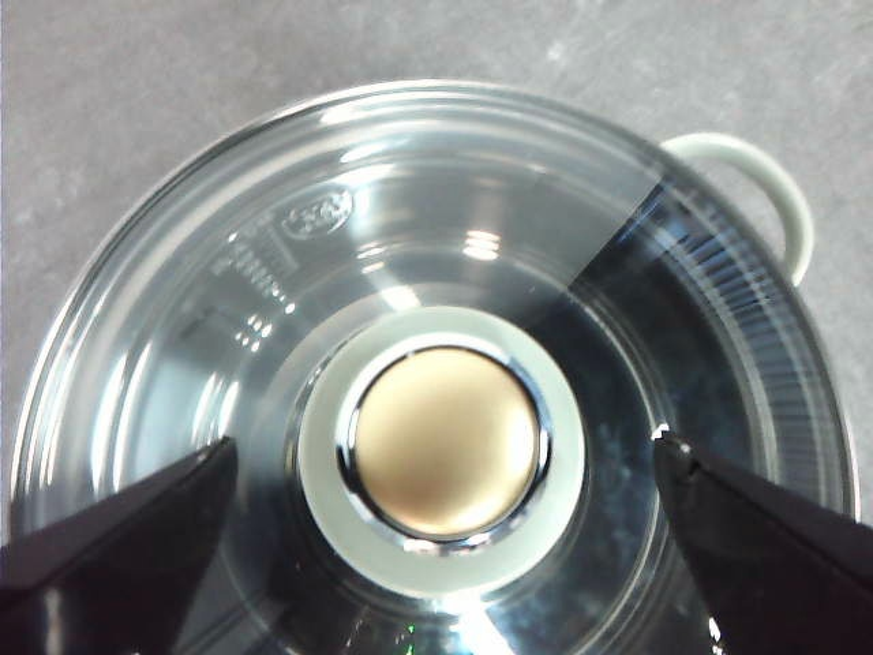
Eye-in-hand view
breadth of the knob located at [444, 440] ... 43mm
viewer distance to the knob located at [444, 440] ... 141mm
